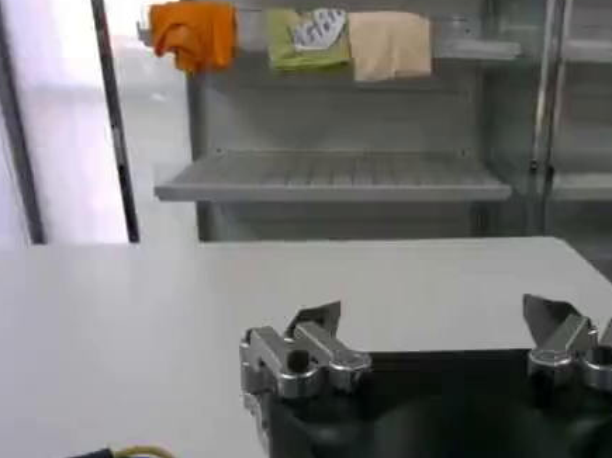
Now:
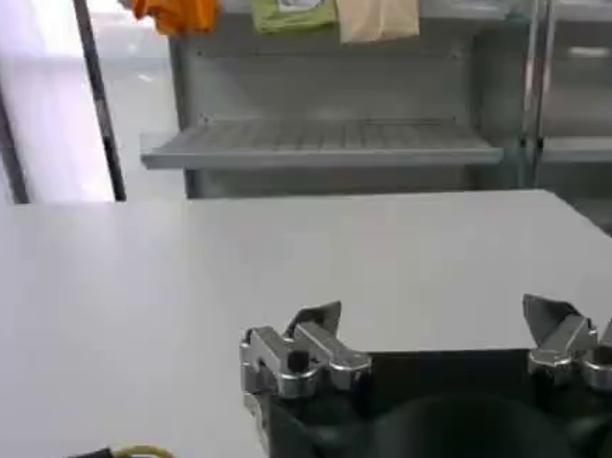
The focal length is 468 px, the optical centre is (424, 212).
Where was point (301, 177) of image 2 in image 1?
[311, 209]
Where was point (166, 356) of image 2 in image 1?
[177, 416]
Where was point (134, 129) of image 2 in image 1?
[148, 161]
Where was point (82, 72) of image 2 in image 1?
[101, 102]
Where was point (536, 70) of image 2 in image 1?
[547, 109]
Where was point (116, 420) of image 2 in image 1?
out of view
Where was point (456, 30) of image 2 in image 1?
[467, 67]
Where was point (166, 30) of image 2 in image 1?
[185, 67]
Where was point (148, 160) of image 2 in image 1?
[161, 192]
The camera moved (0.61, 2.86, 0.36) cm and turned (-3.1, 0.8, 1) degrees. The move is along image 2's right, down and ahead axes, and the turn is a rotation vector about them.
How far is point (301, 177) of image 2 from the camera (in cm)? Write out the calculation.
Match in image 1: (311, 209)
Lens distortion: small
With the camera's turn undone = (311, 209) rotated by (3.1, -0.8, -1) degrees = (304, 186)
Parallax in y = 186 - 177 = 9 px, too small to triangulate
Depth by eye ≈ 154.1 cm
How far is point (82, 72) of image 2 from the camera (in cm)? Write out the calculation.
Match in image 1: (101, 102)
Lens distortion: small
With the camera's turn undone = (101, 102) rotated by (3.1, -0.8, -1) degrees = (84, 80)
Parallax in y = 80 - 72 = 8 px, too small to triangulate
Depth by eye ≈ 159.1 cm
